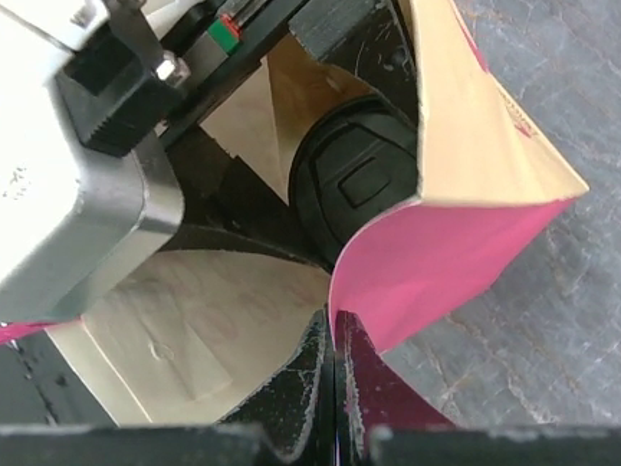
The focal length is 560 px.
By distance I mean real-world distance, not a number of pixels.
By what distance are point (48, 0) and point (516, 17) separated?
388 millimetres

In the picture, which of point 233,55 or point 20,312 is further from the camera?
point 233,55

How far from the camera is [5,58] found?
8.8 centimetres

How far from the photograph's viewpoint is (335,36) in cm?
13.1

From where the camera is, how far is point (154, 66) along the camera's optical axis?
3.51 inches

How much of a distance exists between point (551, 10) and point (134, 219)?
396 millimetres

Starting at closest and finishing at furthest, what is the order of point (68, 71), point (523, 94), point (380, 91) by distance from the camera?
point (68, 71) → point (380, 91) → point (523, 94)

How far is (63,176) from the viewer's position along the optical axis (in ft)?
0.291

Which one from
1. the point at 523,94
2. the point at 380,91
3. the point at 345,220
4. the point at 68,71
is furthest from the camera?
the point at 523,94

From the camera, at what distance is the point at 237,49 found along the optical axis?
135mm

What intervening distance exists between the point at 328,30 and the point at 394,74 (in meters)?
0.046

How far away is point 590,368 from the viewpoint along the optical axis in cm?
35.4

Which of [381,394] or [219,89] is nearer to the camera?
[381,394]

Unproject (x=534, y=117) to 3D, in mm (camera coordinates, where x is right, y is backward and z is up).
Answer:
(156, -386, 81)

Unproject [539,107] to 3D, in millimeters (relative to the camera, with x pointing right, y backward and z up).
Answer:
(161, -387, 88)

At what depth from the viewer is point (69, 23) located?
83mm

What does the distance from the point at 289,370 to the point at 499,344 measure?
0.292 metres

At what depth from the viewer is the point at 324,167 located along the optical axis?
0.824ft

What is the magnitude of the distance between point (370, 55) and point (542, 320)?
268 mm

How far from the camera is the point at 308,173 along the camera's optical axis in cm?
25.4

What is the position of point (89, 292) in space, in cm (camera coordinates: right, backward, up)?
(-4.3, -11.2, -1.2)

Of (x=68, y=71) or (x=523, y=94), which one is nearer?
(x=68, y=71)

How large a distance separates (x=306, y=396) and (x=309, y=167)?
174 mm
